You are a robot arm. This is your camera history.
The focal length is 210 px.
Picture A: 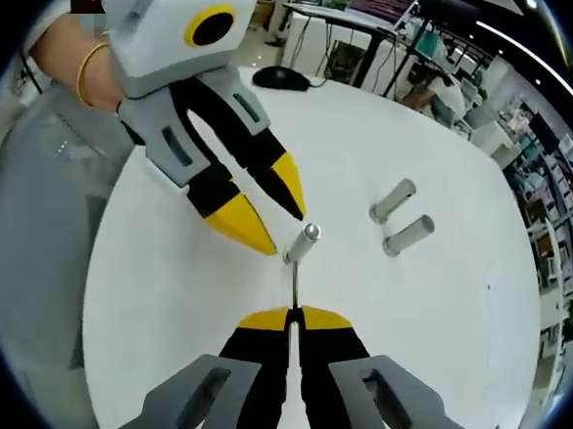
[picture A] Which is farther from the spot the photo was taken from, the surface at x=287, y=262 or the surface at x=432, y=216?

Probably the surface at x=432, y=216.

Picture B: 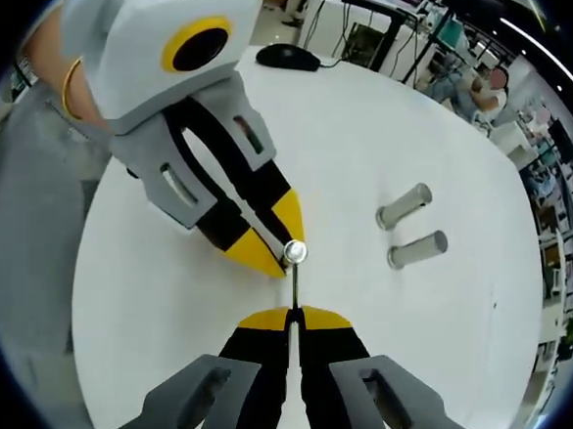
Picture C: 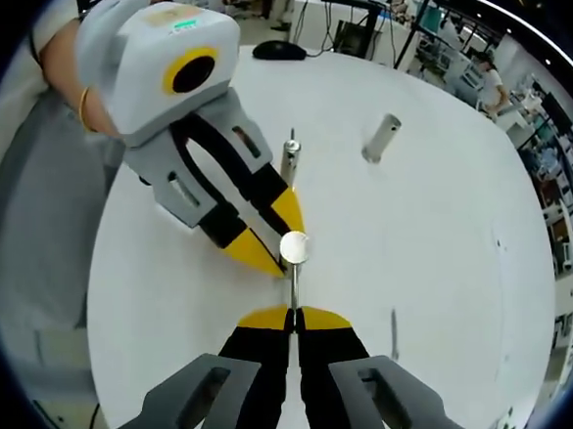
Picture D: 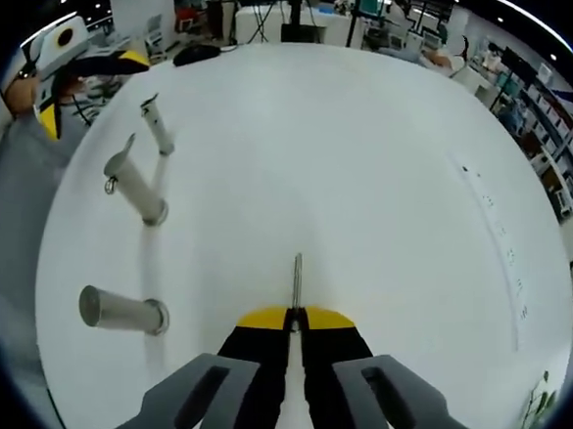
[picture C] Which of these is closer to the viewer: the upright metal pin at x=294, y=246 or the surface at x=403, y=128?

The nearer one is the upright metal pin at x=294, y=246.

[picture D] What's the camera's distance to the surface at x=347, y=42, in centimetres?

It's 127.6cm away.

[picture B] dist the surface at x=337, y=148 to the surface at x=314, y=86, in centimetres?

The distance is about 13.0cm.

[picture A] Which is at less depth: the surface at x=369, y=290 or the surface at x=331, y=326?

The surface at x=331, y=326.

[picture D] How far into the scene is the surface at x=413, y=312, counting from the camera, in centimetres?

The camera is 11.9cm from the surface at x=413, y=312.

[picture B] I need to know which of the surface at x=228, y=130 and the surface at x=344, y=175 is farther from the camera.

Probably the surface at x=344, y=175.

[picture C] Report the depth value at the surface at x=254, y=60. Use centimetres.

32.9cm, roughly.

